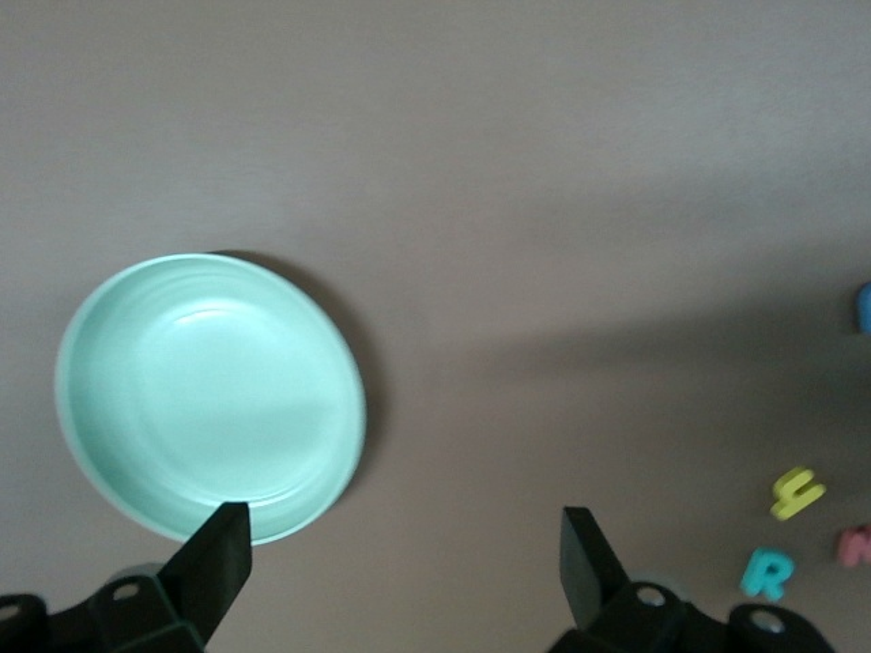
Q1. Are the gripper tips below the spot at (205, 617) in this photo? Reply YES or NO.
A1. NO

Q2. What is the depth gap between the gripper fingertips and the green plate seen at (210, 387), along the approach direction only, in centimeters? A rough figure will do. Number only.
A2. 19

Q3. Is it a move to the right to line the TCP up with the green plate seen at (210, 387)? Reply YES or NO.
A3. NO

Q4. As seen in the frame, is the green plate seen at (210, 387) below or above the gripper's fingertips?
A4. above

